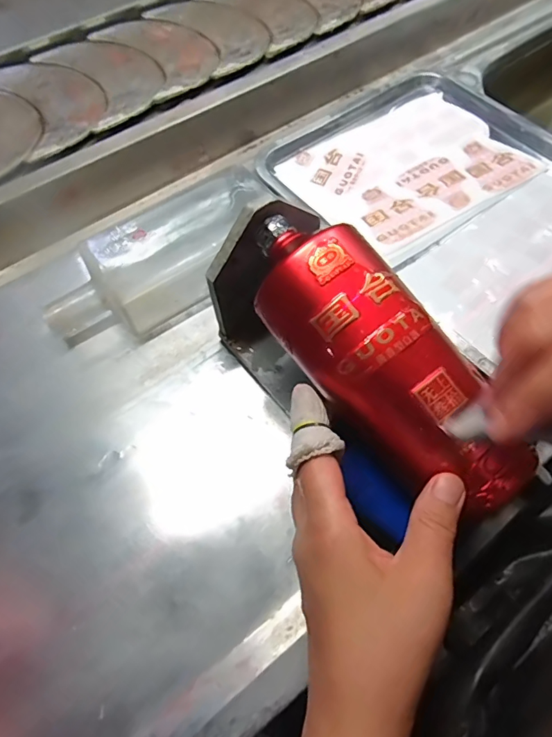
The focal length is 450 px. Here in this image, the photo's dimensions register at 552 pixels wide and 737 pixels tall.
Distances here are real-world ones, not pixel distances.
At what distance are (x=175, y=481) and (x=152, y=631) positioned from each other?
0.319ft

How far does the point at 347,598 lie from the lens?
20.2 centimetres

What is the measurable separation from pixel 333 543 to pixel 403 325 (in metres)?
0.120

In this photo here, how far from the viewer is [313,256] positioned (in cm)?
25.3

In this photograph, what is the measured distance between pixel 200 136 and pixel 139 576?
1.503ft

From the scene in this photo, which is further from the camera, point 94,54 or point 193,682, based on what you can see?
point 94,54

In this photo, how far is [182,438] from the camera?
353mm

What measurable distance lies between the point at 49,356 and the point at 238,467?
0.651 ft

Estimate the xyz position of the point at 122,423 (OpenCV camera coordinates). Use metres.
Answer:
(-0.124, 0.044, 0.359)

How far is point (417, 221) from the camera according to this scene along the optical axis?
0.447 metres

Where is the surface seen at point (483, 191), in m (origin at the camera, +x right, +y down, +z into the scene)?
(0.217, -0.185, 0.468)

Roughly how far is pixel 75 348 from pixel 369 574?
0.311 metres

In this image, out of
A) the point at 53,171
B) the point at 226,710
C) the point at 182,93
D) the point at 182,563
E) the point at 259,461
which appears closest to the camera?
the point at 226,710

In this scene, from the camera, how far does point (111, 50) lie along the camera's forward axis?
1.820ft

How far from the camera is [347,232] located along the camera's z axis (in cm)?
27.3

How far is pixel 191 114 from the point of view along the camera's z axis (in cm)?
48.8

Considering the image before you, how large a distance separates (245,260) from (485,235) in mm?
264

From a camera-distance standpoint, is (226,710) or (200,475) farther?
(200,475)

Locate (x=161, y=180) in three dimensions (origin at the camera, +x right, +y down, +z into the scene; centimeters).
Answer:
(-13.3, -21.8, 51.7)

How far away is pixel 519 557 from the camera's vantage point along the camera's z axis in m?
0.342

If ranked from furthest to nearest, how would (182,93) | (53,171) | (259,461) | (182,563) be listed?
1. (182,93)
2. (53,171)
3. (259,461)
4. (182,563)

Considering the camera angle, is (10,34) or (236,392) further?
(10,34)

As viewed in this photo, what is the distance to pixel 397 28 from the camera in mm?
569
